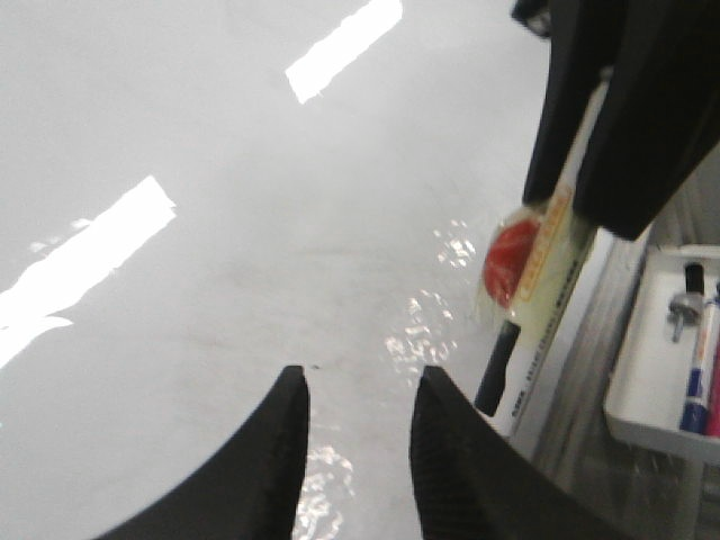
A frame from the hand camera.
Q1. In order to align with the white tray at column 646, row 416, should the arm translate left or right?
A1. right

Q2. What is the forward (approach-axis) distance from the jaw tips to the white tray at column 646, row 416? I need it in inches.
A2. ~9.8 in

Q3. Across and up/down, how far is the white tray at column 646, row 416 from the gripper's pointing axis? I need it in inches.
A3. right 8.6 in, down 7.7 in

